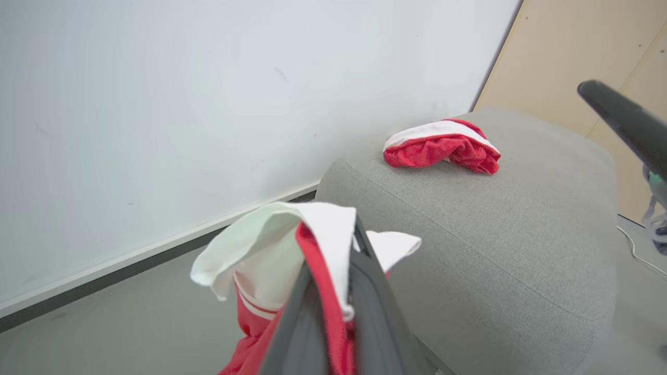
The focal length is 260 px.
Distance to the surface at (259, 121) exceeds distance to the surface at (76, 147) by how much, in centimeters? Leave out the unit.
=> 21.9
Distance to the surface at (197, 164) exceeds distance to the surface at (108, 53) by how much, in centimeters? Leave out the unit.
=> 20.0
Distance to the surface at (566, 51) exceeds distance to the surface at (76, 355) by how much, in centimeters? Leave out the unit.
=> 68.4
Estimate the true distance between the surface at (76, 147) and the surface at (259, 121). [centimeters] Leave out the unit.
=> 34.5
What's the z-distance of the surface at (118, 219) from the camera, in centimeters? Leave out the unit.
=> 50.4
